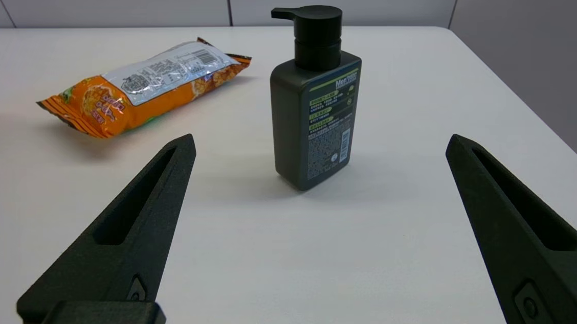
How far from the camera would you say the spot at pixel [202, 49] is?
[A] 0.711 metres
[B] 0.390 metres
B
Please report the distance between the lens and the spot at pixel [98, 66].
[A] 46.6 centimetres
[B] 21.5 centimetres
A
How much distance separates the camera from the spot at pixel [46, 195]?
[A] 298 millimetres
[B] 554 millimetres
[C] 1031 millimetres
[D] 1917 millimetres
A
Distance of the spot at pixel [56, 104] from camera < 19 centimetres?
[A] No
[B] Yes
A
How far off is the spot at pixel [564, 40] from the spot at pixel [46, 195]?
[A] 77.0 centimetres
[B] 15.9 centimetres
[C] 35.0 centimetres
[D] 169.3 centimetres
A
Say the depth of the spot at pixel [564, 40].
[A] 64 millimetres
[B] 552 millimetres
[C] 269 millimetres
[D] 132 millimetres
B
